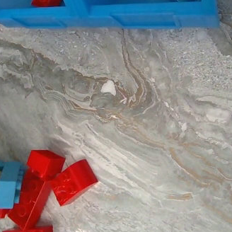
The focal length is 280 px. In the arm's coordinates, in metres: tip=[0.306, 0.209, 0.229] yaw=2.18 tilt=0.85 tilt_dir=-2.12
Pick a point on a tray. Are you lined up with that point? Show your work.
Tray: at (108, 15)
Going straight down, the gripper lands at: (212, 170)
Gap right in the picture ≈ -0.084 m
Gap up in the picture ≈ 0.166 m
Picture right, in the arm's axes = (cos(yaw), sin(yaw)) = (cos(2.18), sin(2.18)) = (-0.572, 0.820)
Picture up, in the arm's axes = (-sin(yaw), cos(yaw)) = (-0.820, -0.572)
Move = gap right × picture right + gap up × picture up = -0.084 × (-0.572, 0.820) + 0.166 × (-0.820, -0.572) = (-0.088, -0.164) m
Target = tip + move = (0.306, 0.209) + (-0.088, -0.164) = (0.218, 0.045) m
Distance to move = √((-0.088)² + (-0.164)²) = 0.186 m
Lined up (within 0.02 m)? 0.186 ≥ 0.02, so no
